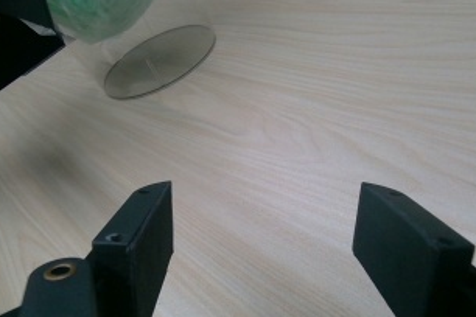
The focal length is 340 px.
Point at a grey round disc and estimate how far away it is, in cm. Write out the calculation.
Pixel: (170, 53)
Opposite edges: (106, 91), (212, 32)
Size in pixels = √((212 − 106)² + (91 − 32)²) = 121 px
Real size ≈ 13.8 cm
Distance from the camera = focal length × real size ÷ size in pixels = 340 × 13.8 ÷ 121 = 38.8 cm
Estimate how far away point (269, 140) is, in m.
0.24
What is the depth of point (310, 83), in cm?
26.5
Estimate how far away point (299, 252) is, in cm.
17.5
